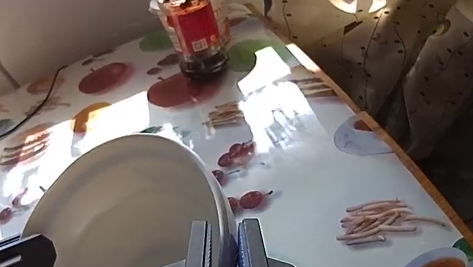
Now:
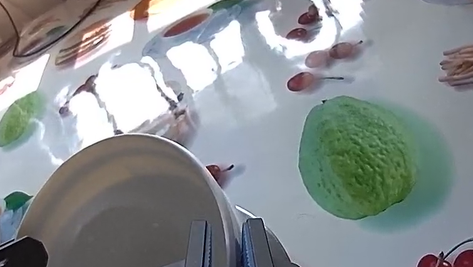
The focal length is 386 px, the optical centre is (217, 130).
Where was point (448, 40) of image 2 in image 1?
[354, 195]
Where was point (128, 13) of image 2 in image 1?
[69, 122]
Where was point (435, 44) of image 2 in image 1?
[339, 200]
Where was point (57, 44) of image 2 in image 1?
[3, 141]
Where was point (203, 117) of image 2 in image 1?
hidden
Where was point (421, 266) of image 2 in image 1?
out of view
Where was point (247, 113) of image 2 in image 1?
hidden
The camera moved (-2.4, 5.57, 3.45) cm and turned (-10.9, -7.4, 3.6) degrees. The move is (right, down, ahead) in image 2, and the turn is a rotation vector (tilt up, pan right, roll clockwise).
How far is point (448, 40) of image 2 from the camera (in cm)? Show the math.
Match in image 1: (354, 195)
Lens distortion: too large to triangulate
Estimated depth ≈ 24.3 cm
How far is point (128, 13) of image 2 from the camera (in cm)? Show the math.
Match in image 1: (69, 122)
Lens distortion: too large to triangulate
Estimated depth ≈ 47.6 cm
